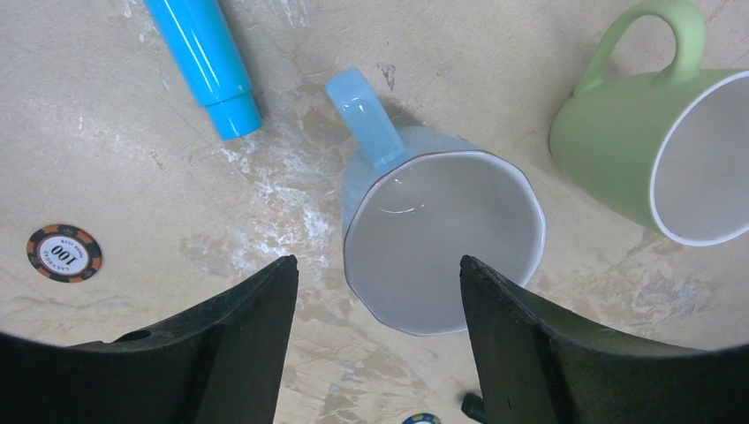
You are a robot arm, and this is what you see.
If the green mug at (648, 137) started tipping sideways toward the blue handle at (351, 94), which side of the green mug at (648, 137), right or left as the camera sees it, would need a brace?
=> left
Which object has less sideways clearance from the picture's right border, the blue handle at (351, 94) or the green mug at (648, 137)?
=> the green mug
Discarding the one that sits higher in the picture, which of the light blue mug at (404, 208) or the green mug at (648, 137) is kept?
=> the light blue mug
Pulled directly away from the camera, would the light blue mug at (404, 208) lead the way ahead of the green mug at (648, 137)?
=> yes
